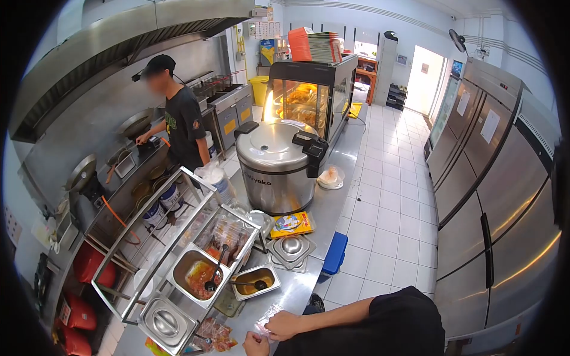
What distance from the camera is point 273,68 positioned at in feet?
2.908

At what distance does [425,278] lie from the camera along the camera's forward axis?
4.236ft

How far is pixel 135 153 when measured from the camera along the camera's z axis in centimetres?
150.6

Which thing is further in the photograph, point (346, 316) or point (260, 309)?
point (260, 309)

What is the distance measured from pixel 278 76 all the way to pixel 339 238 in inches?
42.88

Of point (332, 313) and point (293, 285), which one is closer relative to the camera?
point (332, 313)

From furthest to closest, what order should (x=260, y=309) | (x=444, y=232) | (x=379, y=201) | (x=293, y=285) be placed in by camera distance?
(x=379, y=201)
(x=444, y=232)
(x=293, y=285)
(x=260, y=309)

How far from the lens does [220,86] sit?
7.431 feet

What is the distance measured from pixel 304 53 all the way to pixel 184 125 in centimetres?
79.5

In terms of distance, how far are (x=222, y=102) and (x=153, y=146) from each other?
3.619 feet

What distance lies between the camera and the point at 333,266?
1062 mm

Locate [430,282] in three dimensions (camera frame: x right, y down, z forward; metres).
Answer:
(1.526, 1.082, 1.229)

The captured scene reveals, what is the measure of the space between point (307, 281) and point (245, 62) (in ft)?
11.747

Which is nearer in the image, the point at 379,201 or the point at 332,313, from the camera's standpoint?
the point at 332,313

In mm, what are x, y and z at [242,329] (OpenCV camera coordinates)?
(-170, 600, 533)

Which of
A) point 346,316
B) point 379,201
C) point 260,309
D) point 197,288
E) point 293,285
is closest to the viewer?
point 346,316

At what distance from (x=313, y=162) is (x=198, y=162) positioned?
0.825m

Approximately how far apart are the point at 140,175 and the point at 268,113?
206.7 cm

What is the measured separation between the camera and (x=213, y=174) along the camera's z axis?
814 mm

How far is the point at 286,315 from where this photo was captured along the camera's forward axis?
0.427m

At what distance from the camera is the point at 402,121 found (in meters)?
3.664

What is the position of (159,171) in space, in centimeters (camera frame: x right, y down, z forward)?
(-162.0, -8.9, 196.5)

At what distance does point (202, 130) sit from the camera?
1045 millimetres
